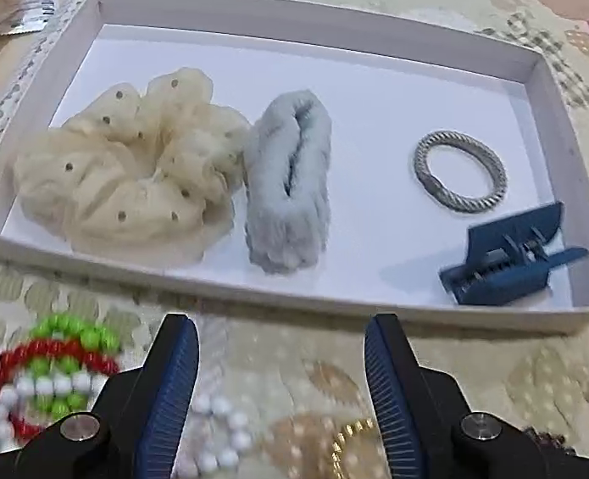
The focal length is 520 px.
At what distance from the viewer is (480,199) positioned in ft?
0.97

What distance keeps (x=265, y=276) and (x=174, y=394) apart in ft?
0.54

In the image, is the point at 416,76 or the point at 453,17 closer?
the point at 416,76

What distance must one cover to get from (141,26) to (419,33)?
0.20m

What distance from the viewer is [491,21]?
0.41 meters

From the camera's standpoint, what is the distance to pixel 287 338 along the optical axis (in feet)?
0.82

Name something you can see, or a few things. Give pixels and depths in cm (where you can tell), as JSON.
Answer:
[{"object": "grey braided hair ring", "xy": [459, 172]}, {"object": "gold ring", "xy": [358, 459]}, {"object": "light blue fluffy scrunchie", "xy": [290, 181], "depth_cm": 23.8}, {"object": "cream dotted scrunchie", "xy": [131, 168], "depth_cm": 25.4}, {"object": "white tray", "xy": [375, 113], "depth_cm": 32.8}]

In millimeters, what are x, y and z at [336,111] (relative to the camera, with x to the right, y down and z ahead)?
(27, -81, 324)

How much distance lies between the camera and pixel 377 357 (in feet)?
0.37

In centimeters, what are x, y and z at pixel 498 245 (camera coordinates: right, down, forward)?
(10.0, 0.4, 24.3)

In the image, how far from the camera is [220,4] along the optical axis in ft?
1.10

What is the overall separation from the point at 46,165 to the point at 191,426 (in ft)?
0.48

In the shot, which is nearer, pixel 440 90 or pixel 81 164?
pixel 81 164

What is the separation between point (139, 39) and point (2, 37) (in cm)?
11.8

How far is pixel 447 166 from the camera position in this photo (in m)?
0.31

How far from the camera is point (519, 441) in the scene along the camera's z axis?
0.245 ft

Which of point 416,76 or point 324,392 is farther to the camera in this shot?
point 416,76

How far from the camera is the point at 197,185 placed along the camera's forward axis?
0.829 ft
